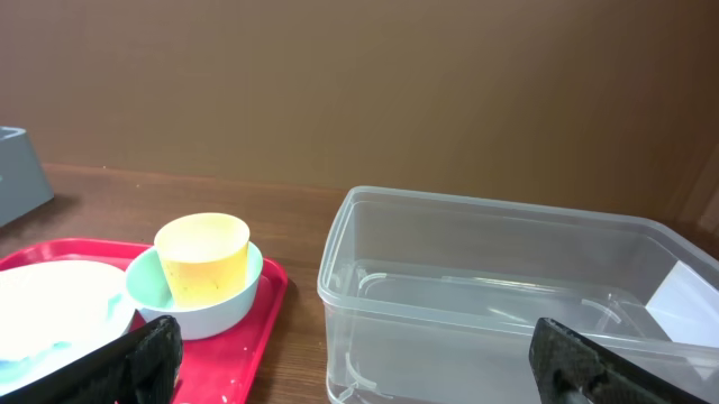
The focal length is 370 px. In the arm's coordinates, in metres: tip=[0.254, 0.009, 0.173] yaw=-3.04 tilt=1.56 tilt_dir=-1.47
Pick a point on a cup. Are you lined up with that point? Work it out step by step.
Cup: at (200, 241)
Going straight down, the gripper lands: below the image
Error right in the image ≈ -0.130 m
Error up in the image ≈ 0.197 m
Image right, in the arm's axes = (cos(yaw), sin(yaw)) = (cos(-3.04), sin(-3.04)) = (-0.995, -0.101)
Image up, in the arm's axes = (-sin(yaw), cos(yaw)) = (0.101, -0.995)
Move = error right · image right + error up · image up = -0.130 · (-0.995, -0.101) + 0.197 · (0.101, -0.995) = (0.149, -0.183) m
Goal = tip + move = (0.254, 0.009) + (0.149, -0.183) = (0.403, -0.174) m
Length of the move = √(0.149² + (-0.183)²) = 0.236 m
Lined up (within 0.02 m)? 0.236 ≥ 0.02, so no
